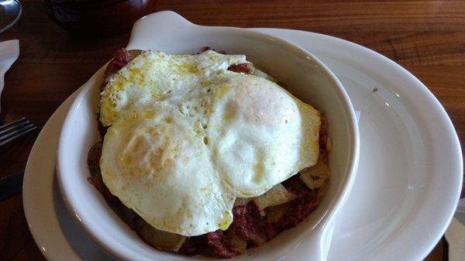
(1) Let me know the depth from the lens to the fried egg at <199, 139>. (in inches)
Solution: Close to 13.2 in.
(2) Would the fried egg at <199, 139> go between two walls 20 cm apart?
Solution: yes
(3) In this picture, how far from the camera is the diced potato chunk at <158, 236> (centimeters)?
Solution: The depth is 33.3 cm.
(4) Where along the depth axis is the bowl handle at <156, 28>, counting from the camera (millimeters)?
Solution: Maybe 411 mm.
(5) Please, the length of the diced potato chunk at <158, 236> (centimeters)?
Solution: Roughly 2.6 cm.
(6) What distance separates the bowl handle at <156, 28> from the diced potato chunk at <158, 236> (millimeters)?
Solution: Roughly 143 mm in a straight line.
